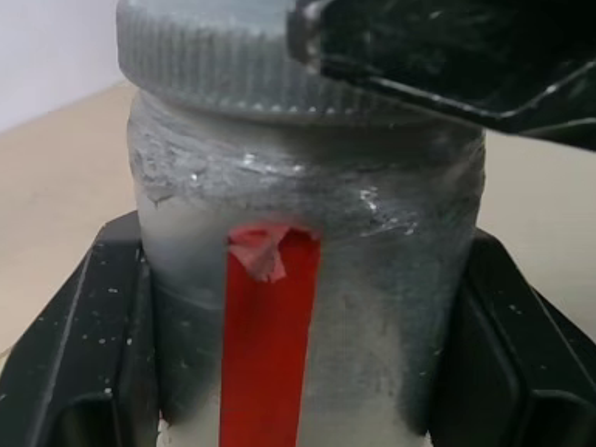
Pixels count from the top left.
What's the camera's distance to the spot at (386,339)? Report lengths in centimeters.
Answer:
roughly 6.8 centimeters
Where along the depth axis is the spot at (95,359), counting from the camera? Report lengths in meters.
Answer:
roughly 0.061 meters
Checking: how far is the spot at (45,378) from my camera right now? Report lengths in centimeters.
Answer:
roughly 6.0 centimeters
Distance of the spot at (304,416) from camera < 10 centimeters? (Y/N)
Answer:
Y
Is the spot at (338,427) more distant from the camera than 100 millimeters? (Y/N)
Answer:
N
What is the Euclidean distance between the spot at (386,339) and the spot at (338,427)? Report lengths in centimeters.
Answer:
roughly 1.3 centimeters
